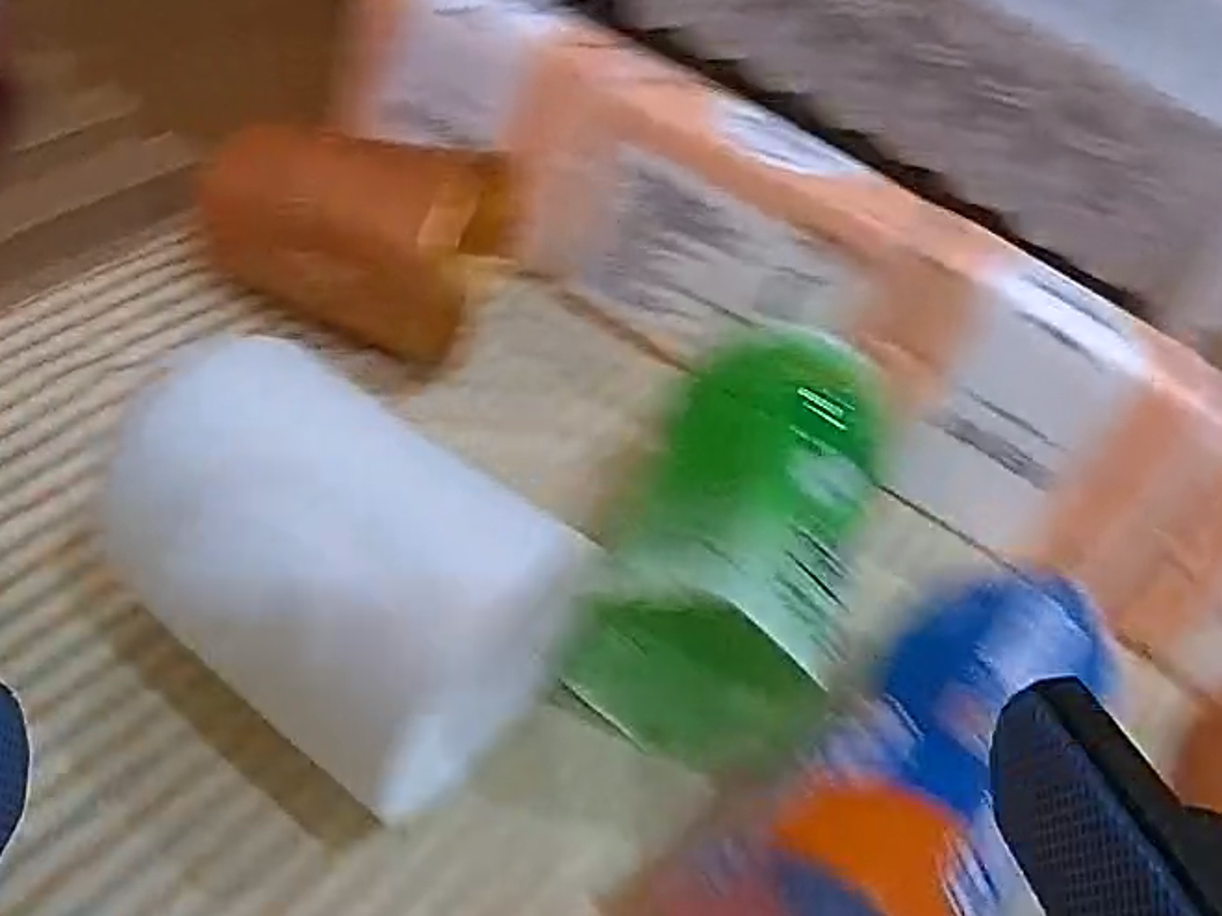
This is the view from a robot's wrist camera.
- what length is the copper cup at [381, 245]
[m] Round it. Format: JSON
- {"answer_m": 0.10}
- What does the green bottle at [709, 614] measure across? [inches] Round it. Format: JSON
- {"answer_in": 2}
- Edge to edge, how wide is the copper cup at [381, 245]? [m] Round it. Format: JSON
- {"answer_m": 0.06}
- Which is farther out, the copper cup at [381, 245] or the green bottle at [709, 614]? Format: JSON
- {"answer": "copper cup"}
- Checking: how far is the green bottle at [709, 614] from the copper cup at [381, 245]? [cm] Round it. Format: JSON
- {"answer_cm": 15}
